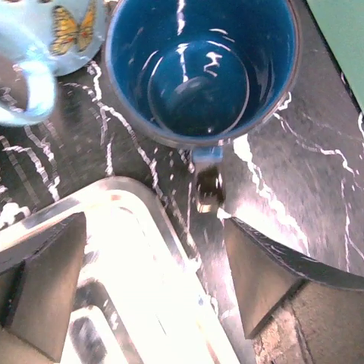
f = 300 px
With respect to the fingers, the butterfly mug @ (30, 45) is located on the left.
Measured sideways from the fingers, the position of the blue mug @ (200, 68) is twenty-nine millimetres to the right.
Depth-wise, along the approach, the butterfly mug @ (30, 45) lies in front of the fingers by eighty-six millimetres.
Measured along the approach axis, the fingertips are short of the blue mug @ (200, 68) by one hundred ten millimetres.
